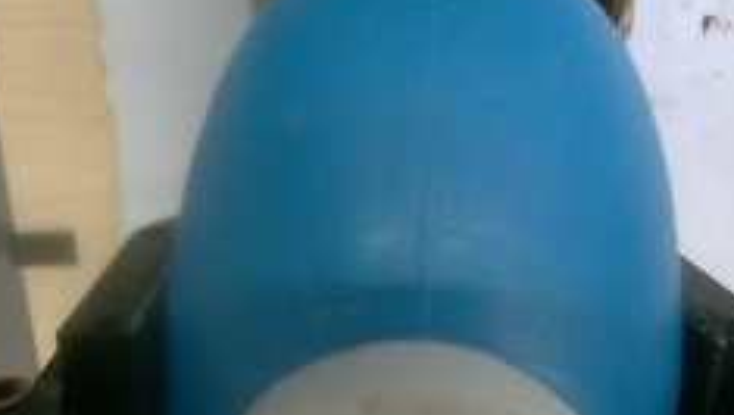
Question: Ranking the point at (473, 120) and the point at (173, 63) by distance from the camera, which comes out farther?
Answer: point at (173, 63)

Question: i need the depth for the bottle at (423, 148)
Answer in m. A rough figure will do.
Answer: 0.07

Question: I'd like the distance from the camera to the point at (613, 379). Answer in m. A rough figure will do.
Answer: 0.08

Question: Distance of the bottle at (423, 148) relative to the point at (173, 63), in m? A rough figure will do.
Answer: 0.33

